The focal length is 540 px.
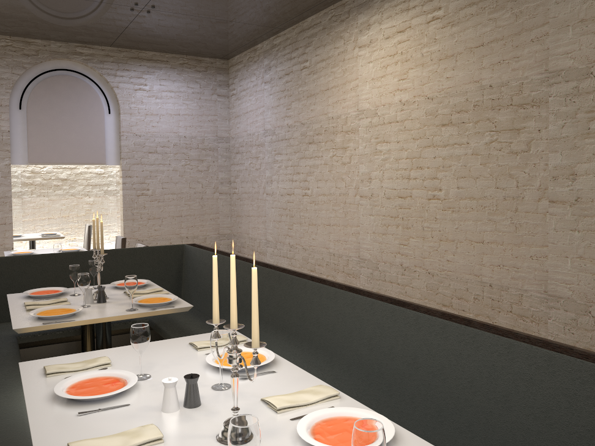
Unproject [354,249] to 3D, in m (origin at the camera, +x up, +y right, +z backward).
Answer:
(-0.33, 0.70, -6.69)

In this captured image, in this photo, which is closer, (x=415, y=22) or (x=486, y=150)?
(x=486, y=150)

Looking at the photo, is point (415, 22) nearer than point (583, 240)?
No

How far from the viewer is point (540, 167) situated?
14.4 ft

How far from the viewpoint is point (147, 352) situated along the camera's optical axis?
273 cm

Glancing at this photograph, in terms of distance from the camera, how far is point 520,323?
4640 millimetres

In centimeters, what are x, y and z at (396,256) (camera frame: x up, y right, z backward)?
(-36, 110, -599)

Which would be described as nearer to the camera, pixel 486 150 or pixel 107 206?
pixel 486 150

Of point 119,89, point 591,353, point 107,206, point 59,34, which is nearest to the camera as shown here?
point 591,353

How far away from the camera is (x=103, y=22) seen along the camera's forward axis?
7.46m

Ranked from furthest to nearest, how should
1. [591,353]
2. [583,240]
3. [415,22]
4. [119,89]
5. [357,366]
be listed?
[119,89], [415,22], [583,240], [357,366], [591,353]

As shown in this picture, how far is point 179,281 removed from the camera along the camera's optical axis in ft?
17.7

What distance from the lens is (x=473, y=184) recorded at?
4.99 metres

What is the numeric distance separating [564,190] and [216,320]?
3.34 m

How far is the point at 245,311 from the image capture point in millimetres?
4093

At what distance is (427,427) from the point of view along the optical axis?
2.41m

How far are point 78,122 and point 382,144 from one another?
5.25 metres

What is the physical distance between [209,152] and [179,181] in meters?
0.77

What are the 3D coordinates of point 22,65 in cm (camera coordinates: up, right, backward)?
(240, -418, -819)

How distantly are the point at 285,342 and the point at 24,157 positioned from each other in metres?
6.64

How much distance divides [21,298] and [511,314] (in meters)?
3.97

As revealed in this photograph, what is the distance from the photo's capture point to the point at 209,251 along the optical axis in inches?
189

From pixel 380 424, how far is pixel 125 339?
394cm
